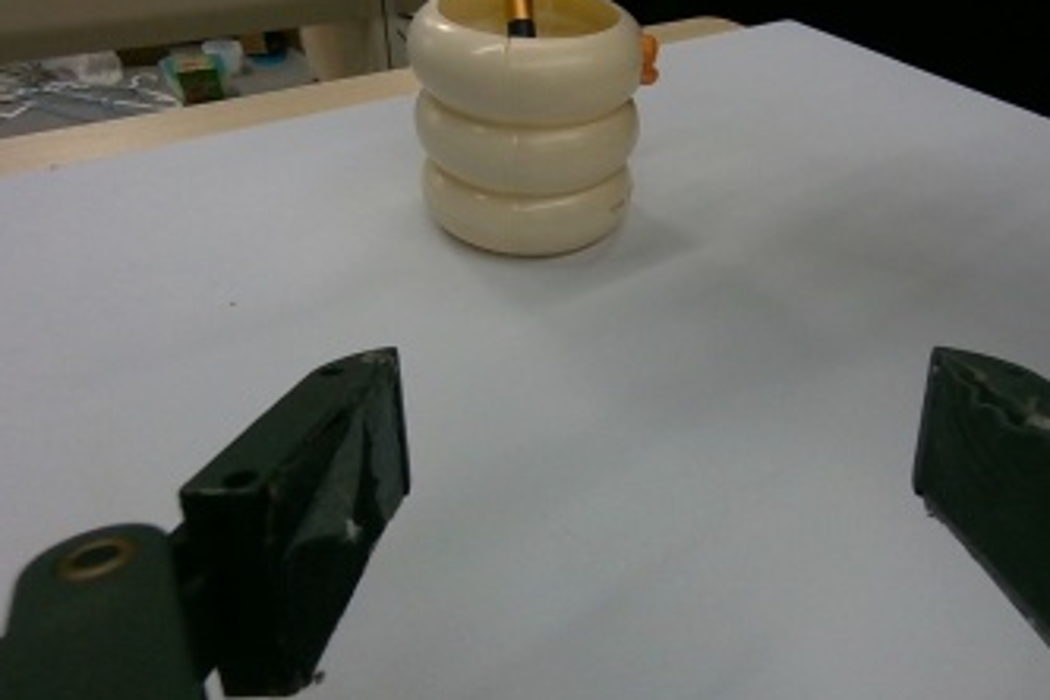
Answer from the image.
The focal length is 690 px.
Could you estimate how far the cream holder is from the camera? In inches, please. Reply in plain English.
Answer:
10.9 in or so.
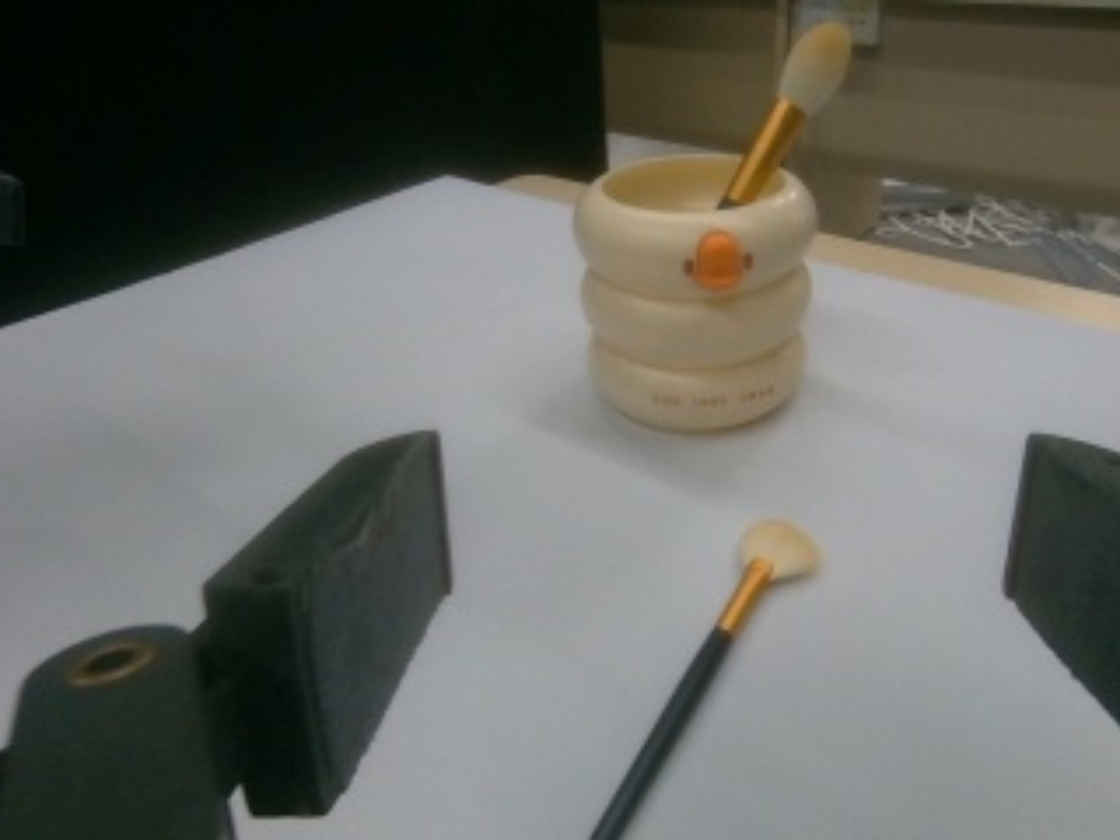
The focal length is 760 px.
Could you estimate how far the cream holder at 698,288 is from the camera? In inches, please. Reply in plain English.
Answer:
11.5 in or so.
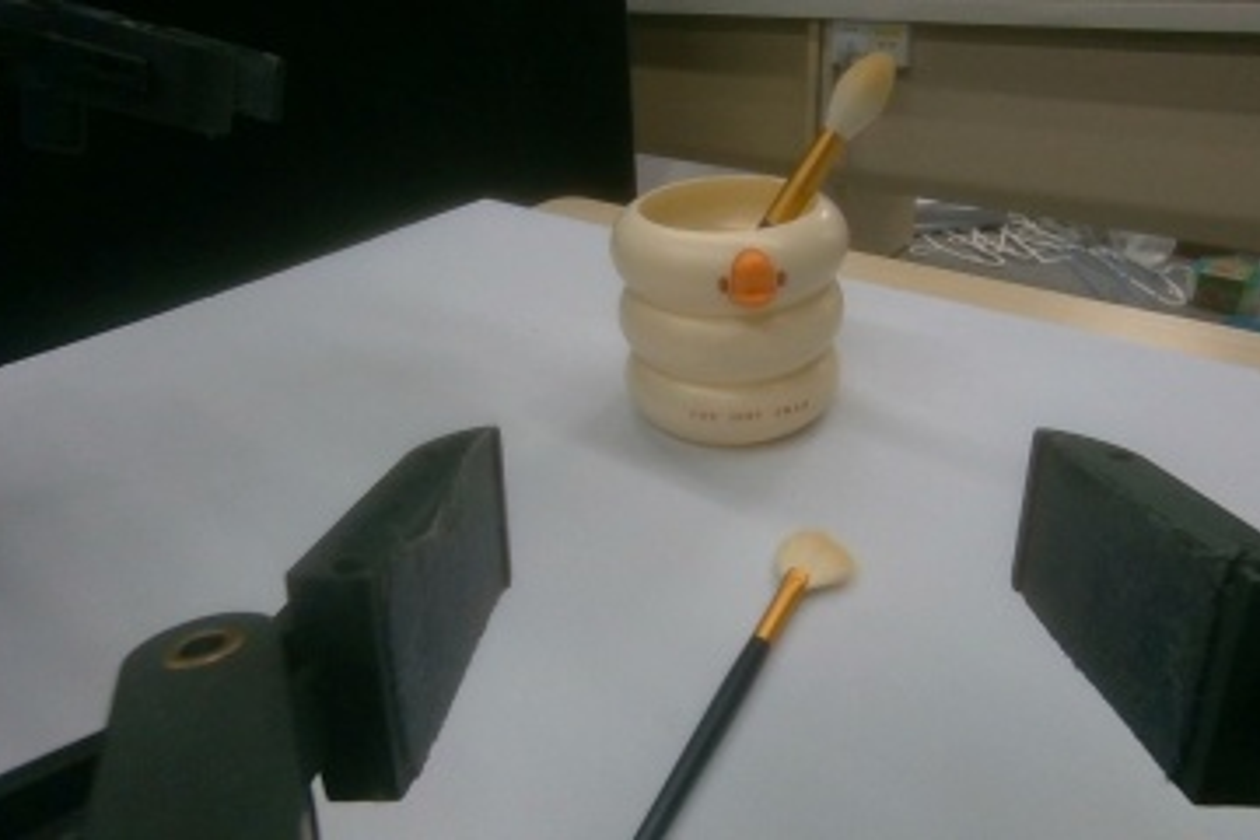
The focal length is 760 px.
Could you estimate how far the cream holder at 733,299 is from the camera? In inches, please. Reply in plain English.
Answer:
11.6 in or so.
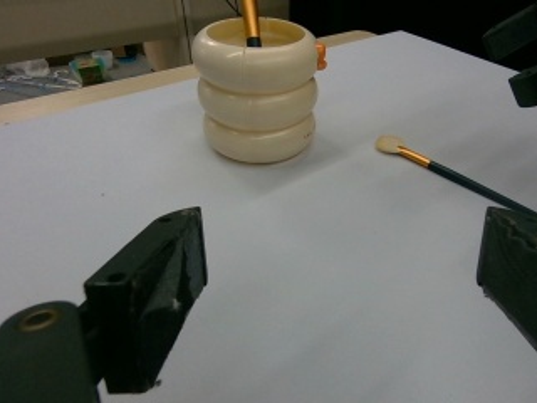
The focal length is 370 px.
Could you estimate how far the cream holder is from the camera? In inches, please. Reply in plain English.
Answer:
10.7 in or so.
